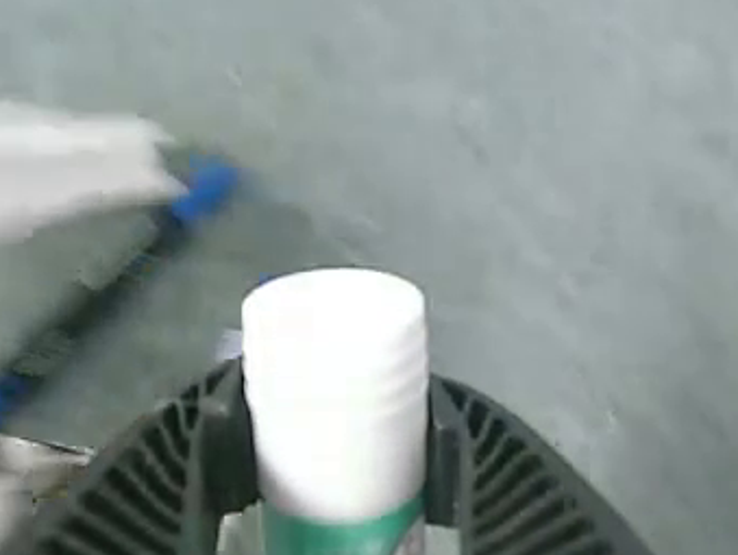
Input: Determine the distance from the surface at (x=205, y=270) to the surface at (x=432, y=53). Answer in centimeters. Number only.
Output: 11.4
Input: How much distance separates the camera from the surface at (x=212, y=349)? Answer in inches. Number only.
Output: 12.4
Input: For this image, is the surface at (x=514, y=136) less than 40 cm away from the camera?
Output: yes
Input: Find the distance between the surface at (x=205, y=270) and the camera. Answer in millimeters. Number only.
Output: 330
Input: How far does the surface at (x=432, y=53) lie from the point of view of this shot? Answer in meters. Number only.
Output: 0.355
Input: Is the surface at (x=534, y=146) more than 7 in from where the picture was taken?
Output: yes
